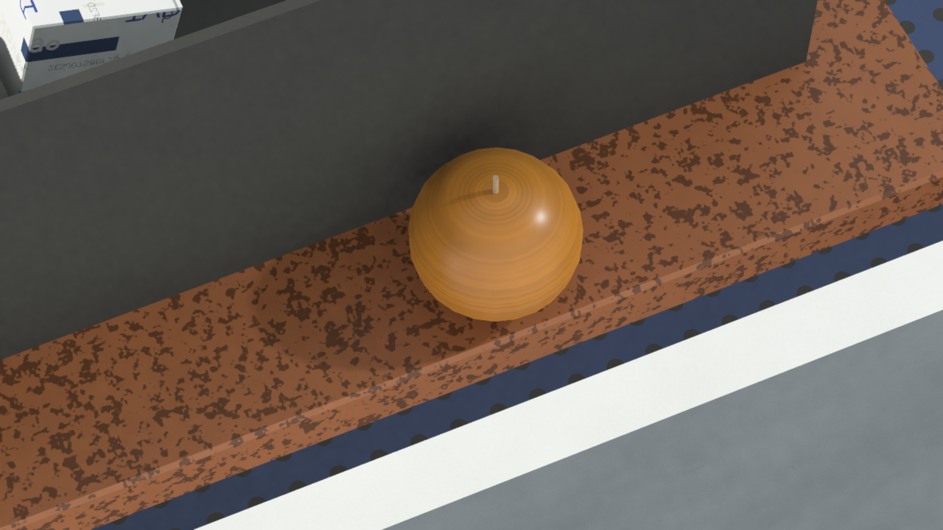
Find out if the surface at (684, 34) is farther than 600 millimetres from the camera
yep
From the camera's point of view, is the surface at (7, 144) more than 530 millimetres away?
yep
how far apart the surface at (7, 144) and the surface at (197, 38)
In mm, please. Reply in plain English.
Straight-line distance, the surface at (7, 144) to the surface at (197, 38): 83 millimetres.
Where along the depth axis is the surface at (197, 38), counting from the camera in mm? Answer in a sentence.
The image puts the surface at (197, 38) at a depth of 933 millimetres.
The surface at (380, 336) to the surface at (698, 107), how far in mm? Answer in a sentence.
Taking depth into account, the surface at (380, 336) and the surface at (698, 107) are 187 millimetres apart.
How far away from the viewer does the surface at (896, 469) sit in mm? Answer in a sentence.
The surface at (896, 469) has a depth from the camera of 777 millimetres.
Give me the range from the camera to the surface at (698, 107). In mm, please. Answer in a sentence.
Along the camera's viewing axis, the surface at (698, 107) is 1122 millimetres out.
